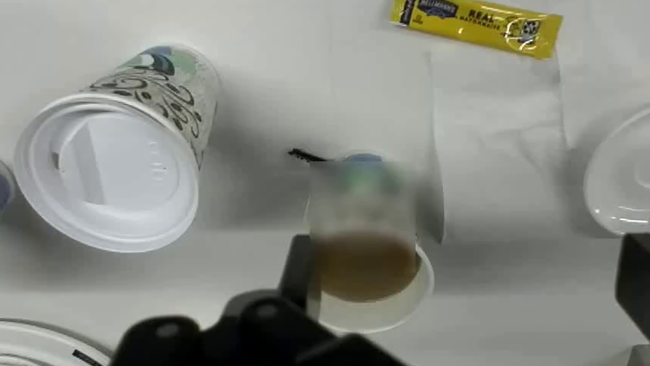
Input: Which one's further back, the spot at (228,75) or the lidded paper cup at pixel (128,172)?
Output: The spot at (228,75)
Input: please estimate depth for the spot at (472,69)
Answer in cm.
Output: ~37.6 centimeters
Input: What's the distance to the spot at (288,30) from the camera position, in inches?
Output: ~14.6 inches
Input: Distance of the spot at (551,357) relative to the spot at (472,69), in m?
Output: ~0.320 meters
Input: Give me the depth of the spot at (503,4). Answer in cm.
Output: ~35.1 centimeters
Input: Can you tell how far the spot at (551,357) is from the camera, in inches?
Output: ~21.1 inches
